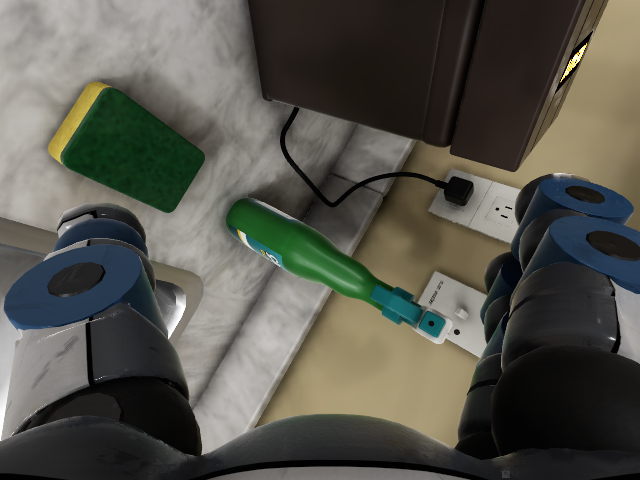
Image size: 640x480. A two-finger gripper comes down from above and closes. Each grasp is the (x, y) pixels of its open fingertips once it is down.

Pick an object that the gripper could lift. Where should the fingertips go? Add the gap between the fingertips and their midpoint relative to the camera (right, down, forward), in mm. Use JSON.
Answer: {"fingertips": [[102, 196], [159, 107]], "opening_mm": 87, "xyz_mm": [-156, -74, 274]}

